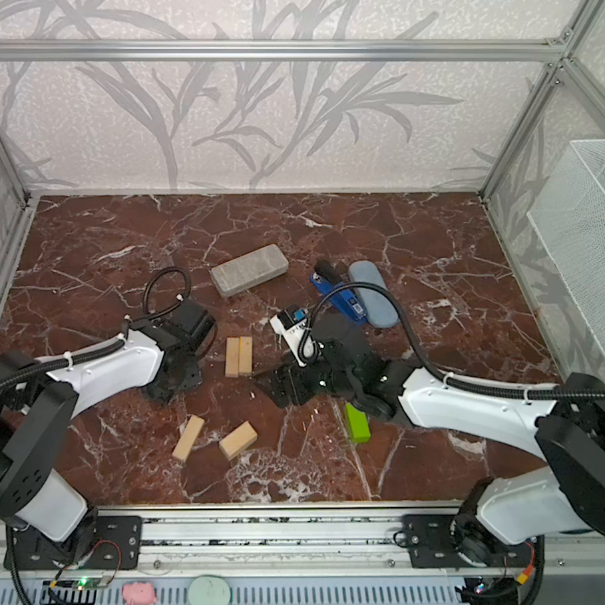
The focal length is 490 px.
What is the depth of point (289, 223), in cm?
118.4
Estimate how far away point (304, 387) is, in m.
0.771
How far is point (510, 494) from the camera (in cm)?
59.3
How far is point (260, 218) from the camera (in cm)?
119.6
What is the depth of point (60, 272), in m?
1.087
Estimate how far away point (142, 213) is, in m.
1.206
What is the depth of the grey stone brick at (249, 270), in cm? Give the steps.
Opposite edges: (214, 285), (284, 254)
Actual span ~ 17.0 cm
Apparent span = sqrt((284 - 214)**2 + (285 - 254)**2) = 77 px
Depth = focal length * actual span / apparent span = 490 * 17.0 / 77 = 108.2 cm
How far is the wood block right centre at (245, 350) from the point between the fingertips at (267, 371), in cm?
10.5
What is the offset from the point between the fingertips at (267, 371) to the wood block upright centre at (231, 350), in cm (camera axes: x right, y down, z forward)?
-6.4, -1.4, 9.4
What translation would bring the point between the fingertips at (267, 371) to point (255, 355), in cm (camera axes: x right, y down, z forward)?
-1.8, -0.3, 9.8
